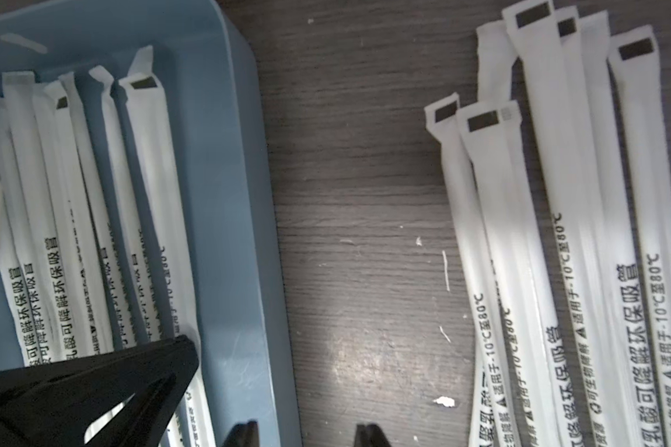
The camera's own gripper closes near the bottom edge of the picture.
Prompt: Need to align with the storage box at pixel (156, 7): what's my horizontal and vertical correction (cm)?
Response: 6.4 cm left and 8.8 cm up

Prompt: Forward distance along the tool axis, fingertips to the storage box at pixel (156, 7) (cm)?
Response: 10.8 cm

